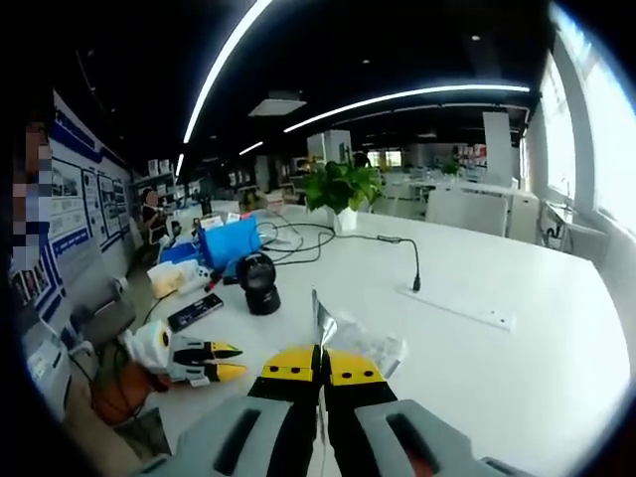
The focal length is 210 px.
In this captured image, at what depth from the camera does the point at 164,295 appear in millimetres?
518

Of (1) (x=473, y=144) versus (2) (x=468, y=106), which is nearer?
(2) (x=468, y=106)

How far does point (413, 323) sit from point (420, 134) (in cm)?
552.5

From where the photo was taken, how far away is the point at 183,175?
4.673 metres

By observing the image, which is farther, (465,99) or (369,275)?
(465,99)

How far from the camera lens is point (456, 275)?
501 mm

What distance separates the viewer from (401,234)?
2.774 feet

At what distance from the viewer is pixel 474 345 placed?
0.919 feet

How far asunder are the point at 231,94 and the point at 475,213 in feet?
13.212

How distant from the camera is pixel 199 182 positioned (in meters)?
4.879

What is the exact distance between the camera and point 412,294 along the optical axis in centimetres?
46.2

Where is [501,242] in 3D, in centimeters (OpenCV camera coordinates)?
(69.1, -0.9, 64.4)

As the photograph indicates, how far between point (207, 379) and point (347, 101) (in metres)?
4.696

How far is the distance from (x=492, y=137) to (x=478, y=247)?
4.799 m

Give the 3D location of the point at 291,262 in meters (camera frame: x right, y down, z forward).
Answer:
(-0.128, 0.059, 0.698)

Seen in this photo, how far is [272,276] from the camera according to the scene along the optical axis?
1.485 ft

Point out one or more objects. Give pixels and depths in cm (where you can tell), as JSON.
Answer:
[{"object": "gooseneck microphone", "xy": [417, 283], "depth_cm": 46.3}, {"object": "table", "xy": [517, 358]}, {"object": "blue box", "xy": [231, 241], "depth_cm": 72.5}]

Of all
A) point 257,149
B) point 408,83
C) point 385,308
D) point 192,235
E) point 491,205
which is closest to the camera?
point 385,308
